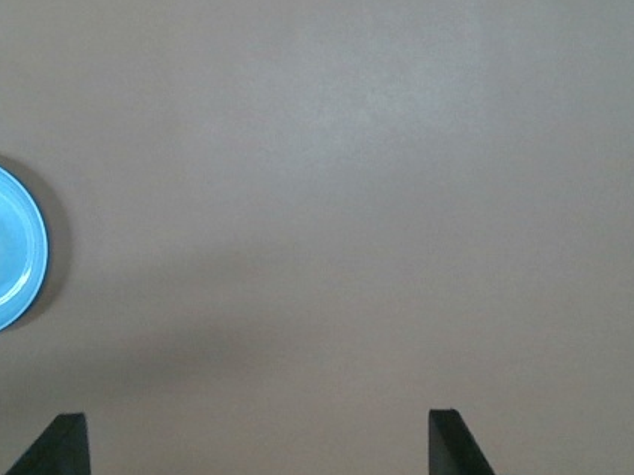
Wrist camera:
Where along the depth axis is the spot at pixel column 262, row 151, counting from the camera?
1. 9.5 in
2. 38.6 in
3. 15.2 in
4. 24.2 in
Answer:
4
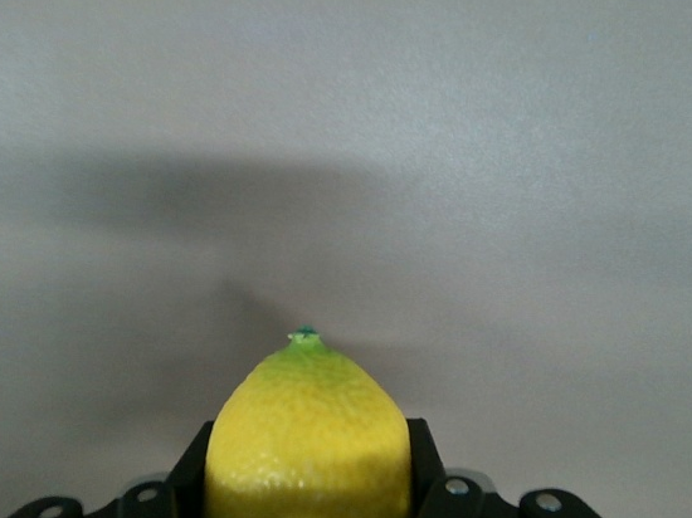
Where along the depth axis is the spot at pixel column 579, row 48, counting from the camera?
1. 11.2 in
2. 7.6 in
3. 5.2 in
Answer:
2
